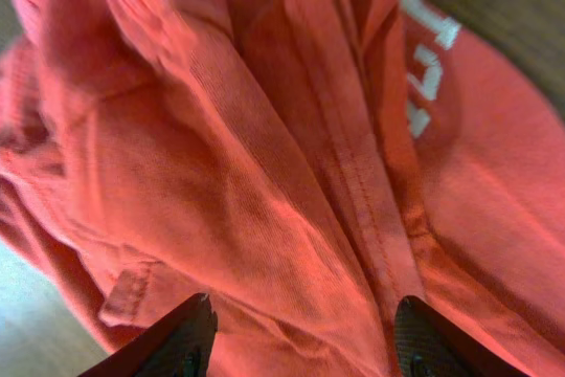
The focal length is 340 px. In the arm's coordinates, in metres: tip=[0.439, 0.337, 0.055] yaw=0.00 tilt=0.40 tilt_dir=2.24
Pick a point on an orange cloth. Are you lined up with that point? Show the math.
Orange cloth: pixel (200, 160)
Spot straight below the gripper: (319, 283)
Offset right in the picture ≈ -0.041 m
Offset up in the picture ≈ 0.042 m
Picture right, in the arm's axes = (cos(yaw), sin(yaw)) = (cos(0.00), sin(0.00)) = (1.000, 0.000)
Picture up, in the arm's axes = (-sin(yaw), cos(yaw)) = (0.000, 1.000)
Move = offset right × picture right + offset up × picture up = -0.041 × (1.000, 0.000) + 0.042 × (0.000, 1.000) = (-0.041, 0.042) m
New position = tip + move = (0.439, 0.337) + (-0.041, 0.042) = (0.398, 0.379) m
Distance to move = √((-0.041)² + 0.042²) = 0.059 m
Lined up (within 0.02 m)? 0.059 ≥ 0.02, so no
